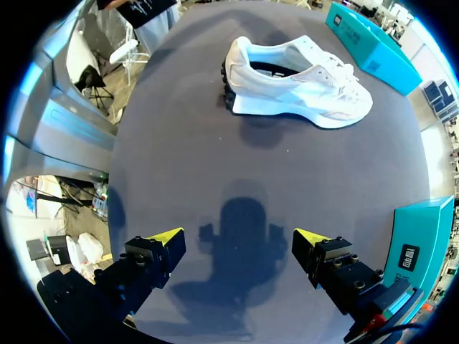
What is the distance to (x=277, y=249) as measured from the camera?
0.21 meters

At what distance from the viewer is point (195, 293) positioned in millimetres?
201

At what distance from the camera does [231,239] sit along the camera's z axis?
0.703 ft

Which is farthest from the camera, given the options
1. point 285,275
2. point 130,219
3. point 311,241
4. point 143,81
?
point 143,81

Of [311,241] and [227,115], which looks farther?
[227,115]

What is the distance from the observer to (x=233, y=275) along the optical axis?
0.20 m

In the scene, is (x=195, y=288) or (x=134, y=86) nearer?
(x=195, y=288)

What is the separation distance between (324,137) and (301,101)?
88mm

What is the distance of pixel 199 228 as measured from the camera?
0.717 ft

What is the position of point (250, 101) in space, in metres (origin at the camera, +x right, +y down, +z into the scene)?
(0.017, -0.114, 0.208)

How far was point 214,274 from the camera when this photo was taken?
20.6cm

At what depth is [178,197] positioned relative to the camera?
227 mm

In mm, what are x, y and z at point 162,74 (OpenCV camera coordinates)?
(-190, -252, 272)

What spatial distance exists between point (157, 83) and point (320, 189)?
0.41 meters

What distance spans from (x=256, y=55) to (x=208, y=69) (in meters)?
0.14

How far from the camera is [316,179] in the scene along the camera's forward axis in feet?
0.72

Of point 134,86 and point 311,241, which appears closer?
point 311,241

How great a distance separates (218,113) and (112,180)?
0.868ft

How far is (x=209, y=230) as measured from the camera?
0.22 meters

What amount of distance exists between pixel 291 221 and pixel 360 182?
156mm

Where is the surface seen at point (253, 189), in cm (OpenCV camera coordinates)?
(2.1, 2.0, 22.4)

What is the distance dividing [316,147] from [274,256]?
19.1cm

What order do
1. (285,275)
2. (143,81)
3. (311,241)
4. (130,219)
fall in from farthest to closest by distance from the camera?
(143,81) → (130,219) → (285,275) → (311,241)
